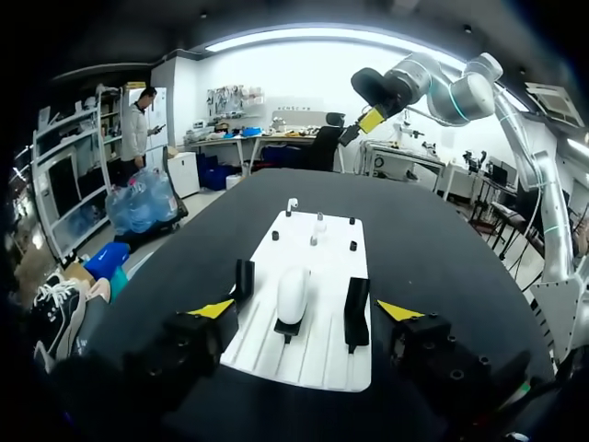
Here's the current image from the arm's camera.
1. Do you know how wide the white case at pixel [293, 293] is? Answer in cm. Just the number.
2.6
2. From the camera, how far is the white board at pixel [325, 354]? Answer in cm. Just the number.
15.2
3. I want to know how far the white case at pixel [293, 293] is from the camera. Answer in cm. Just the number.
15.8
4. What is the Euclidean distance between the white board at pixel [325, 354] and the empty black stand at pixel [356, 314]? Answer in cm. Just the number.
4.8
